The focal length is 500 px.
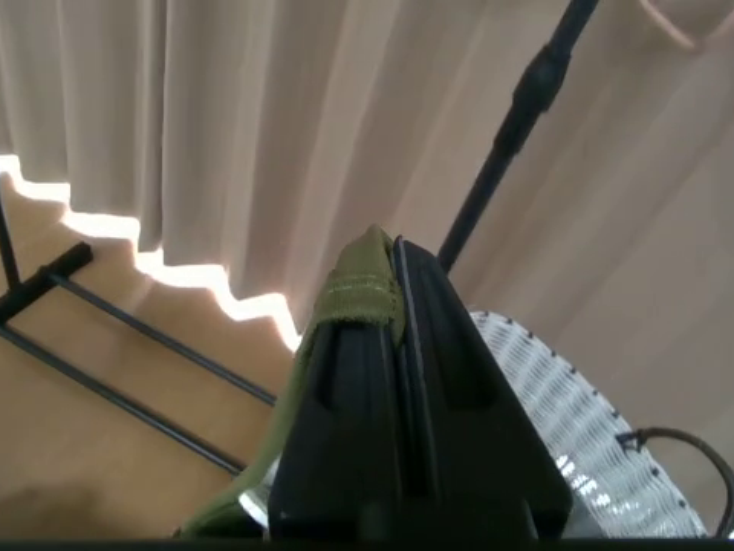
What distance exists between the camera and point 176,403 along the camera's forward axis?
0.90m

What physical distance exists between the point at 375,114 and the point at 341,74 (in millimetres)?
79

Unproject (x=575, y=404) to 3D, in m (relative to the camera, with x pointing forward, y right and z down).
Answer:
(0.675, 0.280, 0.174)

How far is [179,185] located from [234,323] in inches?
12.05

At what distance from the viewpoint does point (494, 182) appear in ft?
1.54

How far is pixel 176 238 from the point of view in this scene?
1.05m

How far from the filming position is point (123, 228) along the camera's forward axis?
108.9 cm

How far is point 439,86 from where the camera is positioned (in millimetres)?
721

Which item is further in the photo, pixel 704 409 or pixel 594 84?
pixel 704 409

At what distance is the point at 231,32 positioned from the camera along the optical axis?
30.66 inches

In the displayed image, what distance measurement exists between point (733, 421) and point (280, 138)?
0.97 meters

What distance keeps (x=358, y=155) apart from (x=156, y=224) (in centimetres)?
51.7

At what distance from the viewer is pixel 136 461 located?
817 mm

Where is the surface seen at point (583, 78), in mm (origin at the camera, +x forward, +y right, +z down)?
(673, 290, -264)

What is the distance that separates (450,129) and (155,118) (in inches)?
21.35

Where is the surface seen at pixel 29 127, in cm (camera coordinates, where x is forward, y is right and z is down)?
(99.6, -70.0, -30.6)

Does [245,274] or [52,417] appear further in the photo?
[245,274]

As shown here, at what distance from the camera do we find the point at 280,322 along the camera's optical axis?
3.575ft

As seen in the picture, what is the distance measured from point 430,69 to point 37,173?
35.55 inches

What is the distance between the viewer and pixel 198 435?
872 millimetres
